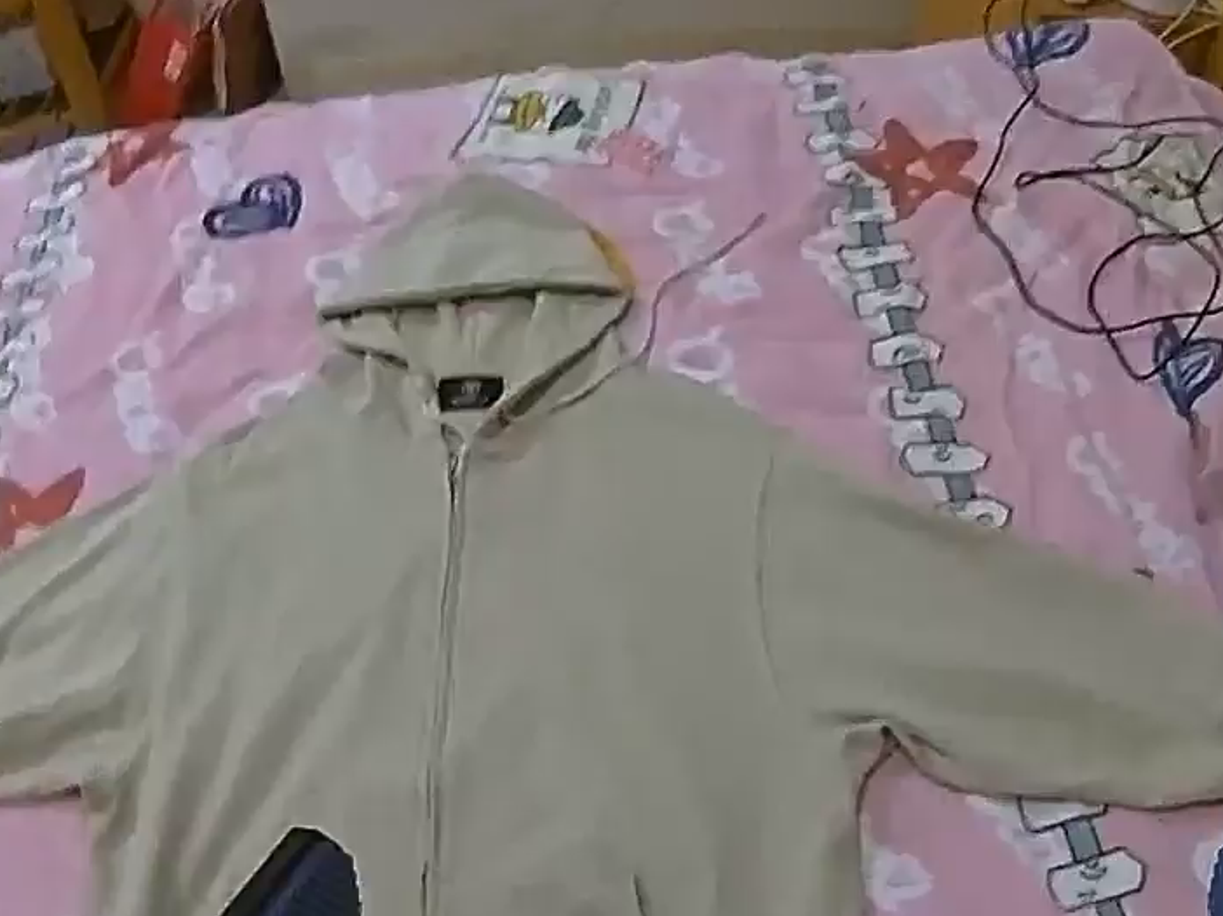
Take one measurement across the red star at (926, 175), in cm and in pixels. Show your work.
Actual span ≈ 12.7 cm
Opposite edges: (856, 156), (974, 189)
Span in pixels = √((974 − 856)² + (189 − 156)²) = 123 px
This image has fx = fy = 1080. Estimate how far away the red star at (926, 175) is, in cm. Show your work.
Depth = focal length × actual span ÷ span in pixels = 1080 × 12.7 ÷ 123 = 111.5 cm
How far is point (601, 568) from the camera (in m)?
0.83
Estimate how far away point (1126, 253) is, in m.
1.04
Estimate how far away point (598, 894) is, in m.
0.69
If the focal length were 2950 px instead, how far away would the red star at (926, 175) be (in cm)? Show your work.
Depth = focal length × actual span ÷ span in pixels = 2950 × 12.7 ÷ 123 = 304.6 cm
